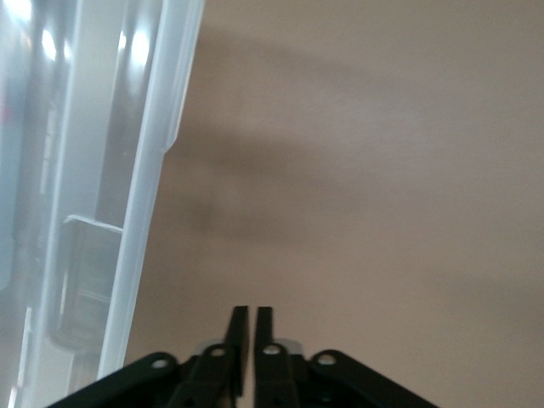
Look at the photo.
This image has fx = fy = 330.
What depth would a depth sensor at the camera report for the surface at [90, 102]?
Looks like 0.181 m.

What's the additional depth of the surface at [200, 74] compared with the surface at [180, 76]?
Just about 0.167 m.

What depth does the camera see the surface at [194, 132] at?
Maybe 0.342 m.

